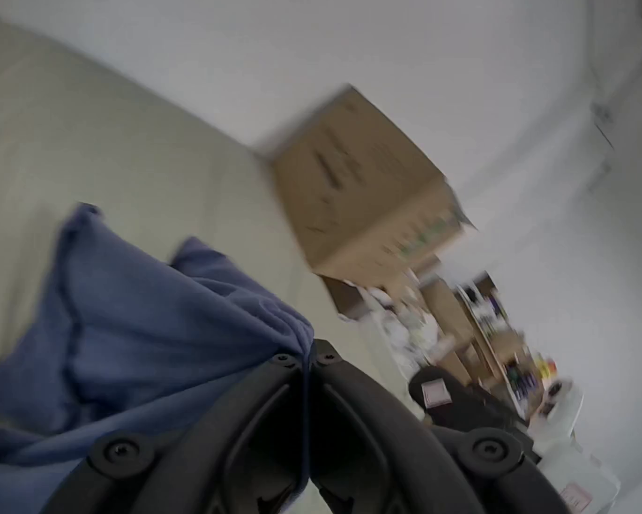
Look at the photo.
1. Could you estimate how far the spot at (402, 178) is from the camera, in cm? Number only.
73.7
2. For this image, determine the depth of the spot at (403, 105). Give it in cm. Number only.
112.3
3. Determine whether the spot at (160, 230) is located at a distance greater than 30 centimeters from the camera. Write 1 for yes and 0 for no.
1
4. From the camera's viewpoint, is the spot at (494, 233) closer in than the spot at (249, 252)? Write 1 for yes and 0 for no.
0
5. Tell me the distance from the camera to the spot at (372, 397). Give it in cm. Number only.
7.2
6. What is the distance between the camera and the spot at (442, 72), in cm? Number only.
100.6
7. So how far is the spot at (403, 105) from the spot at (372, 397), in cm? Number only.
136.0
